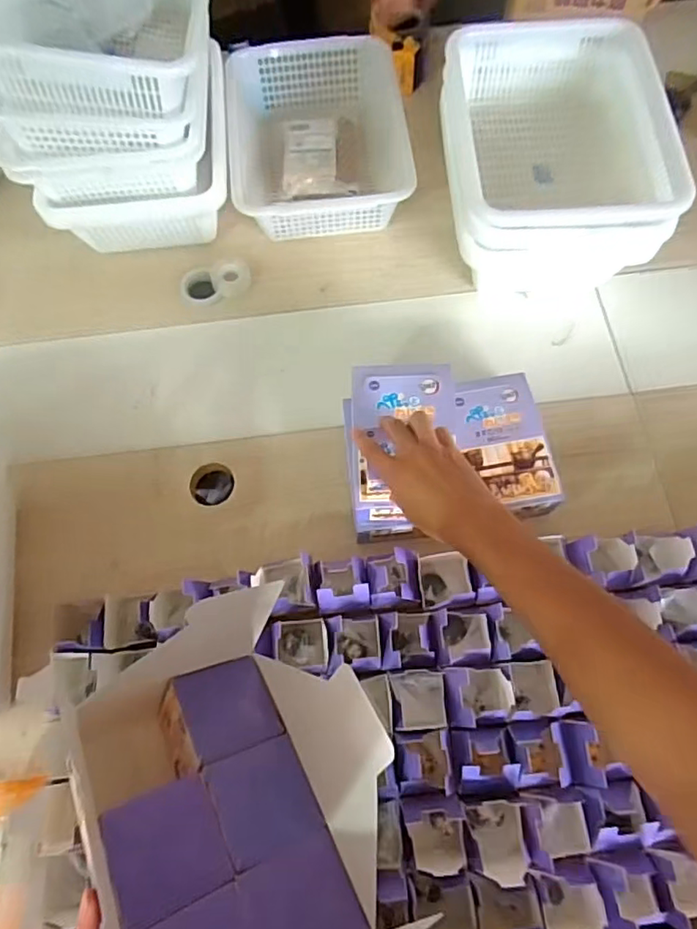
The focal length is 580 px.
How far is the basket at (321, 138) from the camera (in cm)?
91.7
